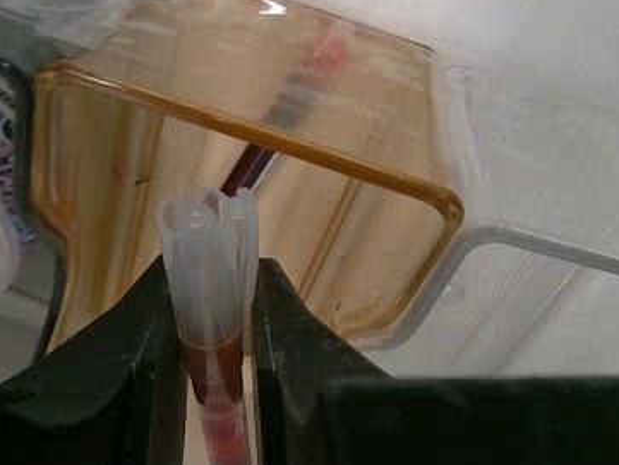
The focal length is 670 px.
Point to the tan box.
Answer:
(95, 179)

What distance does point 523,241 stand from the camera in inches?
4.63

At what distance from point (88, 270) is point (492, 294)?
0.126 meters

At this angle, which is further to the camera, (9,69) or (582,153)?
(582,153)

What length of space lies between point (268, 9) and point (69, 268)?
0.276 feet

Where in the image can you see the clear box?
(606, 205)

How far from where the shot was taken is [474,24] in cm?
16.4

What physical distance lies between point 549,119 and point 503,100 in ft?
0.036

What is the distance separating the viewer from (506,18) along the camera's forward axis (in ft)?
0.532

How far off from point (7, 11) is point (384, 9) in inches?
3.48

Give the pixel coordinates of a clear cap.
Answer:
[206, 273]

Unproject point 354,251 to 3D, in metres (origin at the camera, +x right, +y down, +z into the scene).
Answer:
(0.014, 0.006, 0.213)

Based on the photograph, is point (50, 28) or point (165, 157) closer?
point (50, 28)

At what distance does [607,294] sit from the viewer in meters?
0.214

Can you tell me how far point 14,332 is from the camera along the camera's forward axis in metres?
0.251

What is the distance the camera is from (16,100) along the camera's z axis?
11.4cm

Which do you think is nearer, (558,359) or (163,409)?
(163,409)

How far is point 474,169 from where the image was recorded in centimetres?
12.8

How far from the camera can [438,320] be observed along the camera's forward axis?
0.758 ft

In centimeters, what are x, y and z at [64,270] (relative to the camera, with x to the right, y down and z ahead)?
(-6.5, 1.0, 17.2)
